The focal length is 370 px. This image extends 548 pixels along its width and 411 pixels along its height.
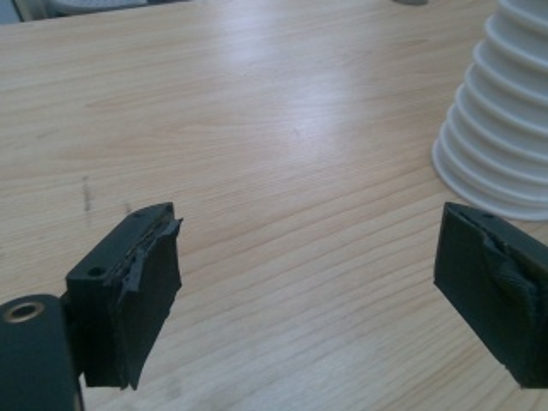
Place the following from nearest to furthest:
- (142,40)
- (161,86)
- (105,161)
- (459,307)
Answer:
(459,307) < (105,161) < (161,86) < (142,40)

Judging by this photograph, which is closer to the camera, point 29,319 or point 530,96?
point 29,319

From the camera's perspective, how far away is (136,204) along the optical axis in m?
0.208

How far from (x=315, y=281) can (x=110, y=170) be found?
0.465ft

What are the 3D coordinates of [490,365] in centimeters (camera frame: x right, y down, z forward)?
(9.0, 6.7, 15.5)

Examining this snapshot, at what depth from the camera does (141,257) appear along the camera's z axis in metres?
0.076

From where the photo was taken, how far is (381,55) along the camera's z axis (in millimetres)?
345

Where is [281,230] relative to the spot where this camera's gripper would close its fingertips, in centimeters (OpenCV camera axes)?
(-0.4, 0.7, 8.7)

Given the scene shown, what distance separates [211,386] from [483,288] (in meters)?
0.108

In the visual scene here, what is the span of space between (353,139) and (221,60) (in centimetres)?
14.8

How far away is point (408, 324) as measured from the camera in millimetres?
166

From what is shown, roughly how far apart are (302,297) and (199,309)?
4.7cm

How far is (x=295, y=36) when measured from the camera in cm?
36.5

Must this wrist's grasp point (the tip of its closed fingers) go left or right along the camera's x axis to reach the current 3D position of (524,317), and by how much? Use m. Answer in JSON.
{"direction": "right", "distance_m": 0.038}

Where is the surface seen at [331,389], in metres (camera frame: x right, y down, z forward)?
(0.022, 0.072, 0.146)

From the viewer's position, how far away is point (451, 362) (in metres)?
0.156

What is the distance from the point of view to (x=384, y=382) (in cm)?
14.9

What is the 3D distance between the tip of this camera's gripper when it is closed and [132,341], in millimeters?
58

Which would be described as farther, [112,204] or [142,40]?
[142,40]

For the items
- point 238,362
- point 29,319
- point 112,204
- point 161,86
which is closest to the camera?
point 29,319

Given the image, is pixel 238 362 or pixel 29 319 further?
pixel 238 362

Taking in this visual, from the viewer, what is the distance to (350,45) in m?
0.358

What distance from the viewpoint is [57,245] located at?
186 mm

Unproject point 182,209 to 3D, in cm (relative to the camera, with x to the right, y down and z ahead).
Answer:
(-5.1, 0.2, 20.7)

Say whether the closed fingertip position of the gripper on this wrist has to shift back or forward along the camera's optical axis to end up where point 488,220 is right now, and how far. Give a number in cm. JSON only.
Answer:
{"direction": "back", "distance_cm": 2.6}

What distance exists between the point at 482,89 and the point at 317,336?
14.9 cm

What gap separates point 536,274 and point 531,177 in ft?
0.494
